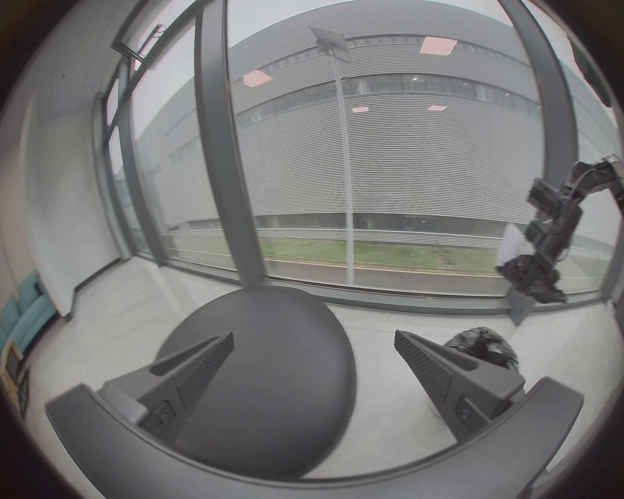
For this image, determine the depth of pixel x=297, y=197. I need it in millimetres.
Estimated at 758 mm.
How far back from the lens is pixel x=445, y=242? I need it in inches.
I'd say 23.9 in.
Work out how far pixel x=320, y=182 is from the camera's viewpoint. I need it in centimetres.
Maybe 69.0 cm.
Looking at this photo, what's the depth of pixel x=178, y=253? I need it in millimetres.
That's 1429 mm.
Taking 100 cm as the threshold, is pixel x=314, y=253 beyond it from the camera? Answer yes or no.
No.
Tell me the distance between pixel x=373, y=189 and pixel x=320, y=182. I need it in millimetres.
Just about 223 mm.
